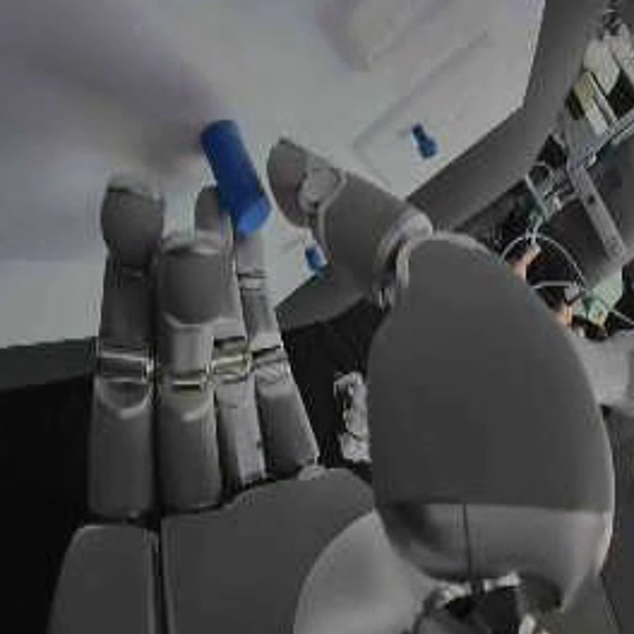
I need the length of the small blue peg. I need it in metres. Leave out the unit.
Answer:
0.043
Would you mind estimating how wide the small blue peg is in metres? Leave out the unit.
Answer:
0.017
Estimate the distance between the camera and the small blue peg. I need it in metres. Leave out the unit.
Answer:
0.116
